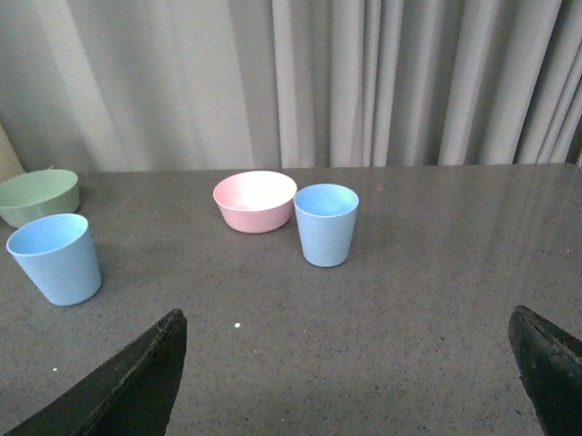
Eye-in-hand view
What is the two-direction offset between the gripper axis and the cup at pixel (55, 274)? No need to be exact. left 28 centimeters and down 17 centimeters
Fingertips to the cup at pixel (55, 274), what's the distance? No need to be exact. approximately 41 centimeters
